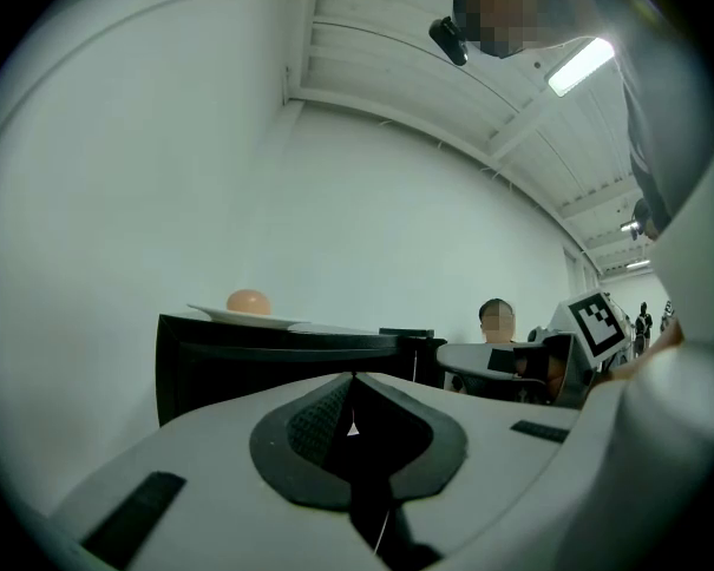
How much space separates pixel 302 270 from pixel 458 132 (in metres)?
1.881

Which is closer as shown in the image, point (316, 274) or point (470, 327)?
point (316, 274)

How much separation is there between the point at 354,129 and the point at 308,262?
1.204m

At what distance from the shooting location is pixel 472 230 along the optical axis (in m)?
1.317

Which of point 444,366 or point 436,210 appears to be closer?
point 444,366

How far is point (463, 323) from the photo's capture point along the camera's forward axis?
3.869 ft

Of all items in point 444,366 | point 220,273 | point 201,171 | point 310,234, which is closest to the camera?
point 444,366

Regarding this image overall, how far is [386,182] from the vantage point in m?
1.171

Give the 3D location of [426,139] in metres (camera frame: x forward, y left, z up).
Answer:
(1.355, -0.668, 1.387)

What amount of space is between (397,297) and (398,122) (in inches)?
61.01

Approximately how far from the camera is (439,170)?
132.7cm

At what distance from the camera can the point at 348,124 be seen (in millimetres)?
1180

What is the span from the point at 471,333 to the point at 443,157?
1.572 m

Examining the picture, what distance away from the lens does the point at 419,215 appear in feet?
3.932

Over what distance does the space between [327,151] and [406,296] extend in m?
1.160

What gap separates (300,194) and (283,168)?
0.242 meters

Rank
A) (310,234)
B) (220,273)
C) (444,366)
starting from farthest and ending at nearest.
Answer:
1. (310,234)
2. (220,273)
3. (444,366)

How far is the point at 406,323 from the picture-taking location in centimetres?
107.1

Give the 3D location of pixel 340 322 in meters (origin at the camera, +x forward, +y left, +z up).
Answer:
(0.974, 0.092, -0.208)

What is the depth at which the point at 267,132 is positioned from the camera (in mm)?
940

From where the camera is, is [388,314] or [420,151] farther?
[420,151]

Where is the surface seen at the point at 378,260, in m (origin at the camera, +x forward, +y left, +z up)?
(1.076, -0.130, 0.155)

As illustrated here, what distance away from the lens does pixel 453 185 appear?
1.340 m
